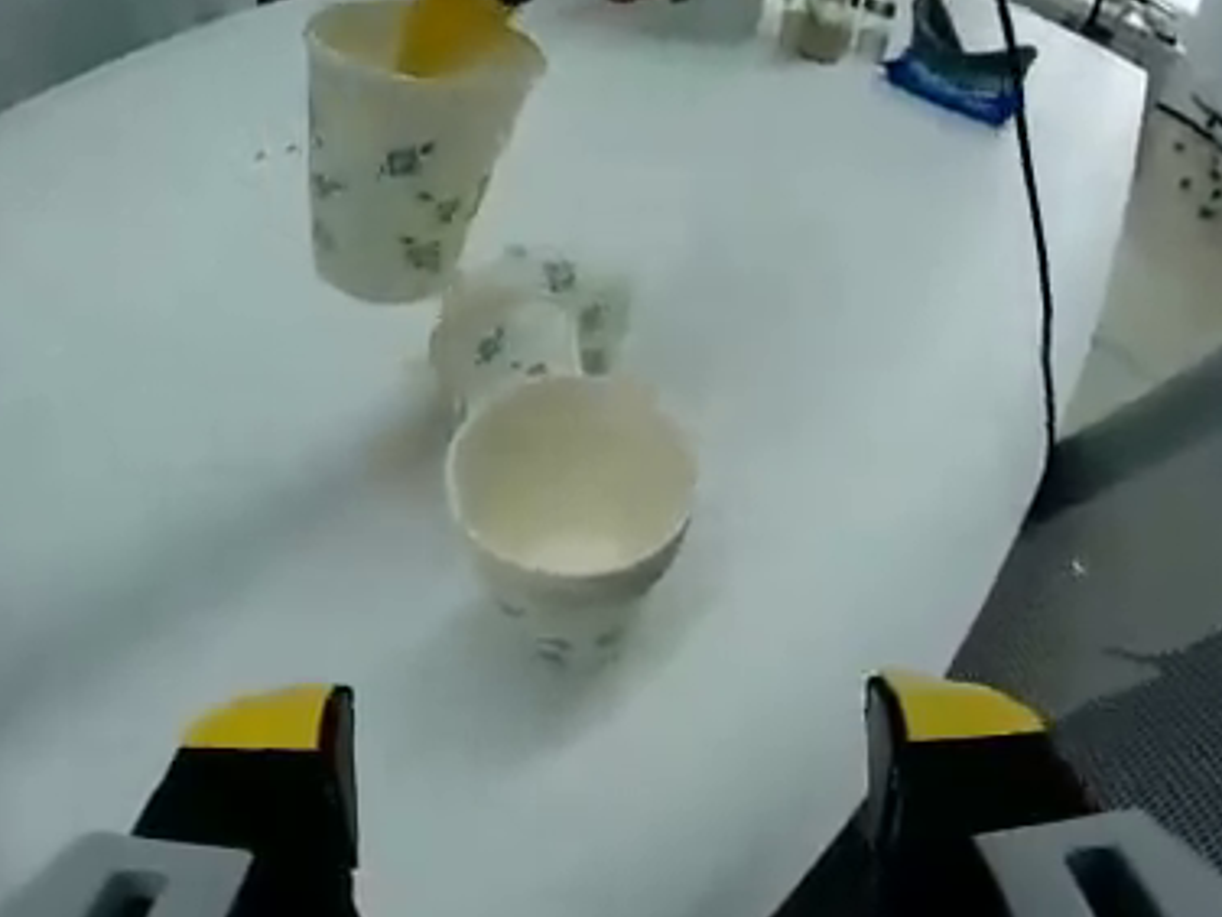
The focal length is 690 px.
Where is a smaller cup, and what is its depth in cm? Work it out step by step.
Location: (570, 469)
Edge pixels: (482, 577), (670, 423)
Size in the image = sqrt((670 - 482)^2 + (577 - 423)^2) = 243 px
Real size: about 7.3 cm
Depth = focal length * real size / size in the image = 690 * 7.3 / 243 = 20.7 cm
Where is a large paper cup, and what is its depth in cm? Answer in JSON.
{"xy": [404, 151], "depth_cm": 17.7}
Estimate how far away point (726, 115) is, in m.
0.616
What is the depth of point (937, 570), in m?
0.287
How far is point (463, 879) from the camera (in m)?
0.188
